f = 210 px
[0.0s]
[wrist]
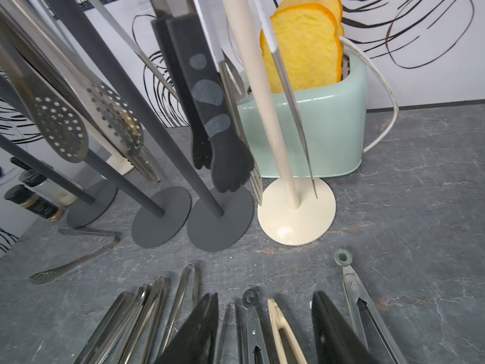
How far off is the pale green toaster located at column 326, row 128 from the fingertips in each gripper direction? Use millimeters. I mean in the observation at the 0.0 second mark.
Right: 88mm, then up: 22mm, then forward: 239mm.
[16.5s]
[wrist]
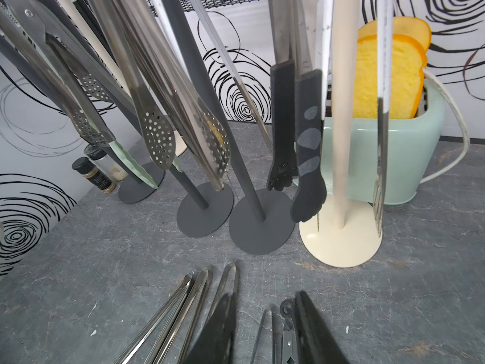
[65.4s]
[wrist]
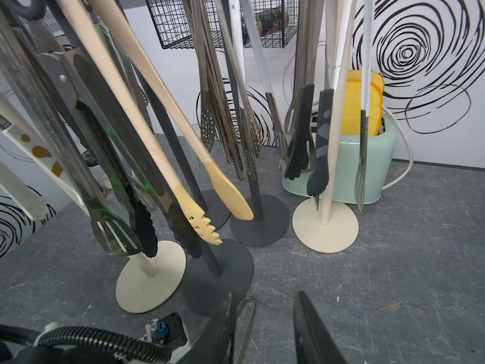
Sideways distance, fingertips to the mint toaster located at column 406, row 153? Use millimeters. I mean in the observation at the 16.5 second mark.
Right: 191mm.
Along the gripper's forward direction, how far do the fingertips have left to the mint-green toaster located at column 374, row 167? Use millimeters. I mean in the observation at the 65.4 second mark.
Approx. 310mm.
